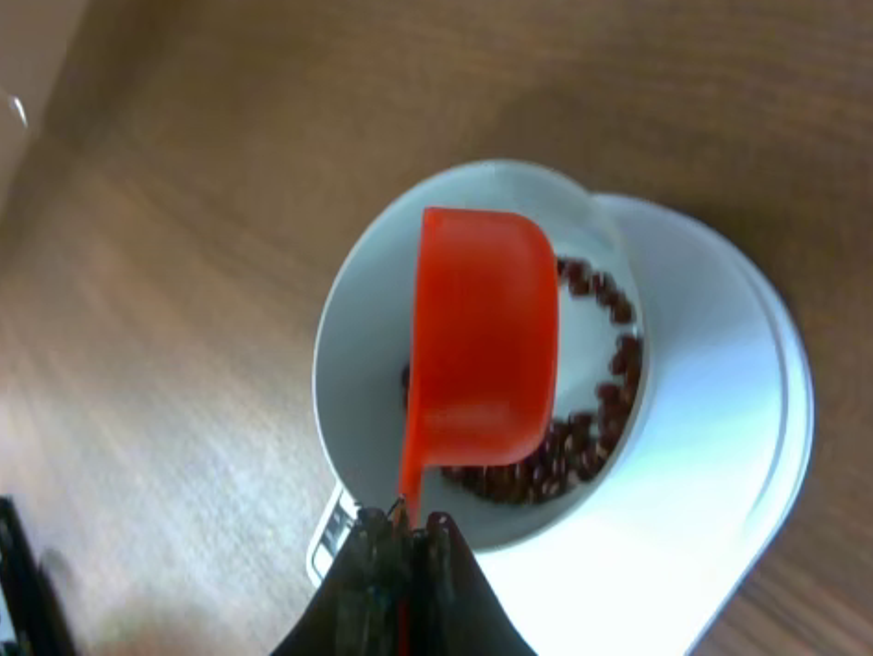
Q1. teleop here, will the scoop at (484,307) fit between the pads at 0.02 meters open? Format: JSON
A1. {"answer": false}

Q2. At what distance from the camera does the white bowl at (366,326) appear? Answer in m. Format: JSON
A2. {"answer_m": 0.230}

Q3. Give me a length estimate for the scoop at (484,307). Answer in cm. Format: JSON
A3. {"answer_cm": 5.7}

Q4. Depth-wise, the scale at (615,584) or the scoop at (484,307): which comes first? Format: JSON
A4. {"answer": "scoop"}

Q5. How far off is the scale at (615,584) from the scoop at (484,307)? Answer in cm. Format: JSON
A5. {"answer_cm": 11.7}

